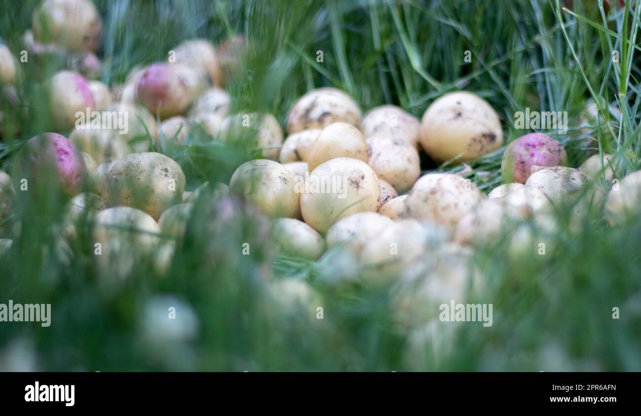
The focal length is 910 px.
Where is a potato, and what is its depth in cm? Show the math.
Pixel: (460, 128)
Opposite edges: (420, 130), (500, 125)
Span in pixels = √((500 − 420)² + (130 − 125)²) = 80 px
True span ≈ 7.3 cm
Distance = focal length × true span / span in pixels = 910 × 7.3 / 80 = 83.0 cm
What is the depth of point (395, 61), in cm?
99.4
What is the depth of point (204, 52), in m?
0.993
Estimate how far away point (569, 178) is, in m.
0.702
